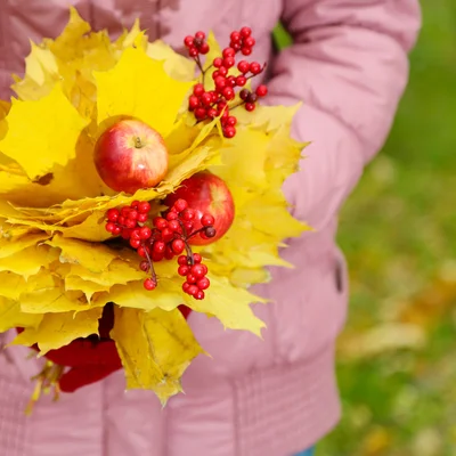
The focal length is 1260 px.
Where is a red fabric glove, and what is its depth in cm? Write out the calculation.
Position in the image: (90, 355)
Edge pixels: (60, 377), (186, 307)
Size in the image = √((186 − 60)² + (377 − 307)²) = 144 px
Actual size ≈ 13.8 cm
Depth = focal length × actual size / size in the image = 1260 × 13.8 / 144 = 120.8 cm
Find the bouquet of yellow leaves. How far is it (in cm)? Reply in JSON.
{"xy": [113, 204], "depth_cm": 104.8}
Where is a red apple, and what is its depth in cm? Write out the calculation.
Position in the image: (131, 156)
Edge pixels: (95, 148), (168, 164)
Size in the image = √((168 − 95)² + (164 − 148)²) = 75 px
Actual size ≈ 6.3 cm
Depth = focal length × actual size / size in the image = 1260 × 6.3 / 75 = 105.8 cm
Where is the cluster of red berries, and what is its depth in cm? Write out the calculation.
Position in the image: (164, 241)
Edge pixels: (110, 209), (206, 269)
Size in the image = √((206 − 110)² + (269 − 209)²) = 113 px
Actual size ≈ 9.5 cm
Depth = focal length × actual size / size in the image = 1260 × 9.5 / 113 = 105.9 cm
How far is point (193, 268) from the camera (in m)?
1.03
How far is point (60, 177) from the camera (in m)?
1.09
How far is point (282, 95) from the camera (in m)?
1.42
